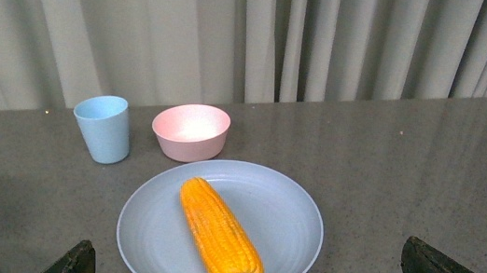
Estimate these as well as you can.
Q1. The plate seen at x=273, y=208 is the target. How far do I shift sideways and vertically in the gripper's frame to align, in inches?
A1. 2.4 in right / 8.2 in down.

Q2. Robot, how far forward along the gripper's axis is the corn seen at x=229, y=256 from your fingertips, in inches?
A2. Roughly 7.2 in.

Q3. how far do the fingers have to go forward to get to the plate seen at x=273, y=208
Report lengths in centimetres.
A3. Roughly 29.7 cm.

